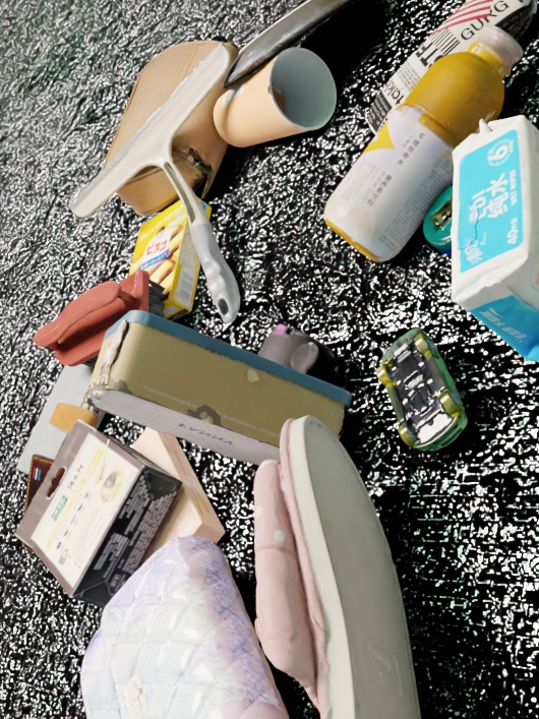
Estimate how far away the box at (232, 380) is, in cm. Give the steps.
Edges: (100, 349), (337, 435)
Actual span ~ 17.3 cm
Span in the image = sqrt((337 - 100)**2 + (435 - 349)**2) = 252 px
Focal length ~ 930 px
Depth = focal length * actual span / span in the image = 930 * 17.3 / 252 = 63.8 cm
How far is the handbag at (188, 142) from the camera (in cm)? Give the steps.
Edges: (166, 48), (166, 206)
Actual span ~ 17.5 cm
Span in the image = 206 - 48 = 158 px
Depth = focal length * actual span / span in the image = 930 * 17.5 / 158 = 103.0 cm
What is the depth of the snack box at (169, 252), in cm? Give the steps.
Edges: (156, 213), (183, 315)
Actual span ~ 10.9 cm
Span in the image = sqrt((183 - 156)**2 + (315 - 213)**2) = 106 px
Depth = focal length * actual span / span in the image = 930 * 10.9 / 106 = 95.6 cm
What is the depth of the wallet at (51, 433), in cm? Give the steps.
Edges: (83, 363), (26, 474)
Actual span ~ 12.8 cm
Span in the image = sqrt((83 - 26)**2 + (474 - 363)**2) = 125 px
Depth = focal length * actual span / span in the image = 930 * 12.8 / 125 = 95.2 cm
